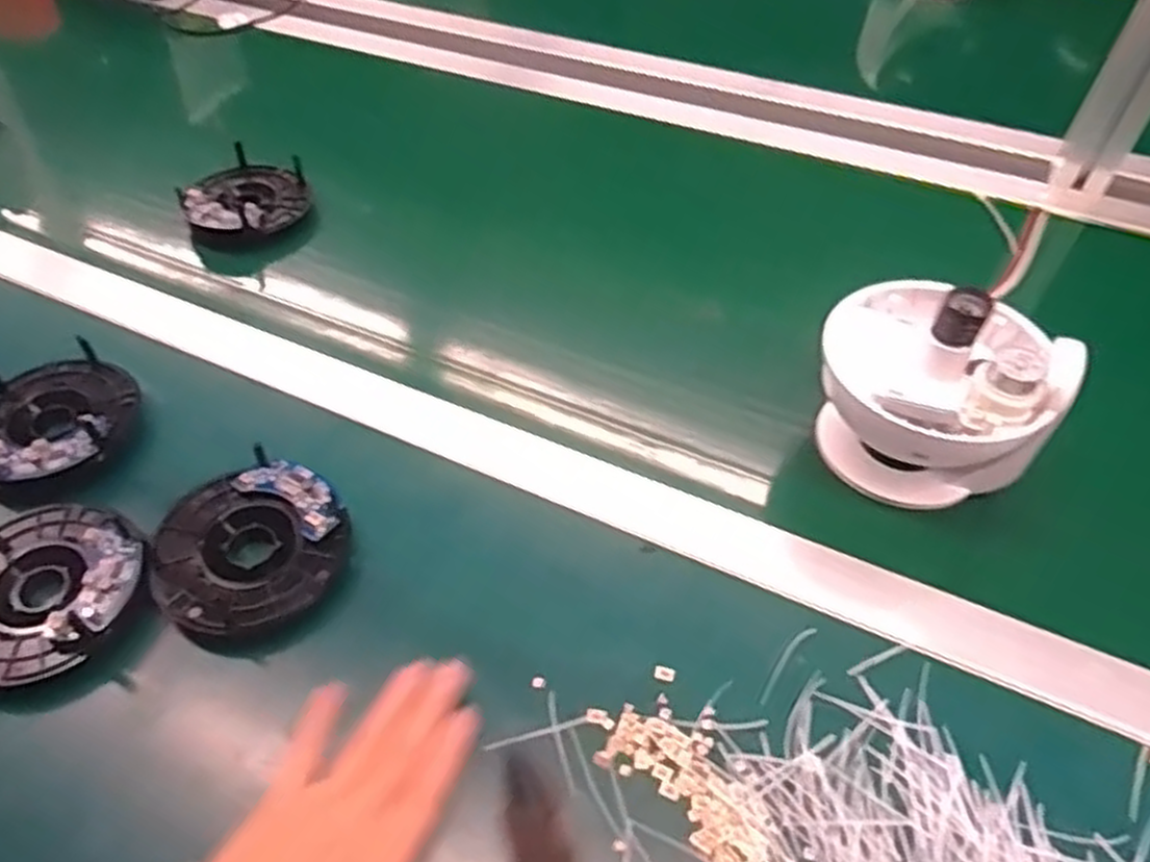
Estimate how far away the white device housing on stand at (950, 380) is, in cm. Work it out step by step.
Edges: (820, 373), (1086, 373)
Actual span ≈ 14.8 cm
Span in pixels = 1086 − 820 = 266 px
Focal length ≈ 820 px
Distance from the camera = focal length × actual span / span in pixels = 820 × 14.8 / 266 = 45.6 cm
